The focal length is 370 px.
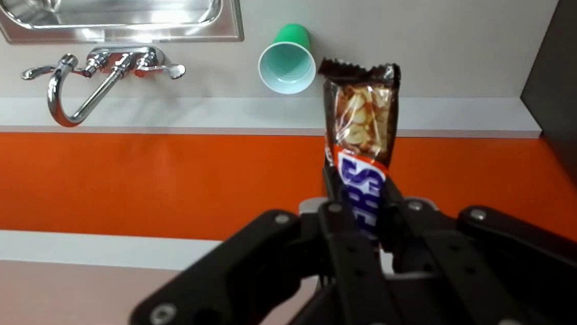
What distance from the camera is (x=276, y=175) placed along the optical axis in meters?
0.64

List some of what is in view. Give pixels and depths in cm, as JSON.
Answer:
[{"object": "chocolate bar", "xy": [363, 119], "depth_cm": 14.6}]

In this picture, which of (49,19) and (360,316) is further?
(49,19)

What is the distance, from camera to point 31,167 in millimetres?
692

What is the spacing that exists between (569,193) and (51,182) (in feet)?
2.81

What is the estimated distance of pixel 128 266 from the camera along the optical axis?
274 mm

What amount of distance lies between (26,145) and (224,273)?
2.665 feet

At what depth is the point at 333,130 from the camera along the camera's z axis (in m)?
0.15

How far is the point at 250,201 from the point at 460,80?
1.485 ft

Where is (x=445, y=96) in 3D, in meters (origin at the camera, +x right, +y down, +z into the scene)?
(0.307, -0.128, 0.731)

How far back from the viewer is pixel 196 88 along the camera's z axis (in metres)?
0.77

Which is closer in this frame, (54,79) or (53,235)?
(53,235)

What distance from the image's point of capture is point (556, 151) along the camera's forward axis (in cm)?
62.7

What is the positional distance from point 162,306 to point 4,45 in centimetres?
89.3

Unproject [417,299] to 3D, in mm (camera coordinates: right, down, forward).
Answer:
(30, 32, 88)

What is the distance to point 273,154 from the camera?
67.5cm

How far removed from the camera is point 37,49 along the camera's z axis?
2.433ft
